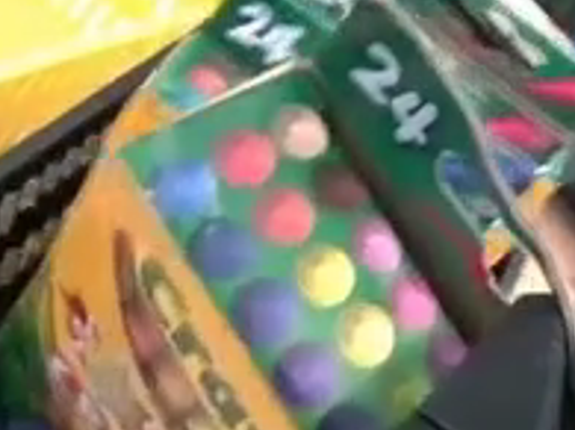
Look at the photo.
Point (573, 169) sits 67 cm from the camera.
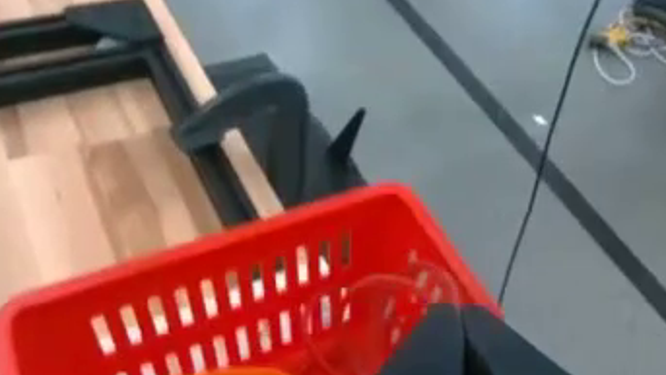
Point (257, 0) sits 216 cm from the camera.
